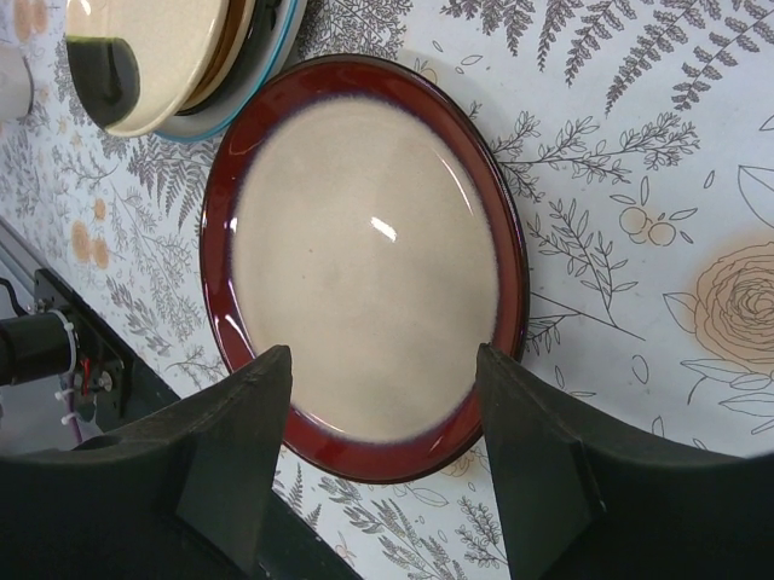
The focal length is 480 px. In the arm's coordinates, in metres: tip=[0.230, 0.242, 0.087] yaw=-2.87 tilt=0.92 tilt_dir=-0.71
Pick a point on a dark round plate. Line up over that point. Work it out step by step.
Dark round plate: at (327, 77)
Going straight down, the gripper lands at: (485, 319)
Offset right in the picture ≈ -0.069 m
Offset up in the picture ≈ 0.107 m
Picture right, in the arm's axes = (cos(yaw), sin(yaw)) = (cos(-2.87), sin(-2.87)) = (-0.963, -0.268)
Picture up, in the arm's axes = (-sin(yaw), cos(yaw)) = (0.268, -0.963)
Move = offset right × picture right + offset up × picture up = -0.069 × (-0.963, -0.268) + 0.107 × (0.268, -0.963) = (0.095, -0.085) m
New position = tip + move = (0.230, 0.242) + (0.095, -0.085) = (0.325, 0.157) m
Length of the move = √(0.095² + (-0.085)²) = 0.127 m
Lined up already (within 0.02 m)? 0.127 ≥ 0.02, so no
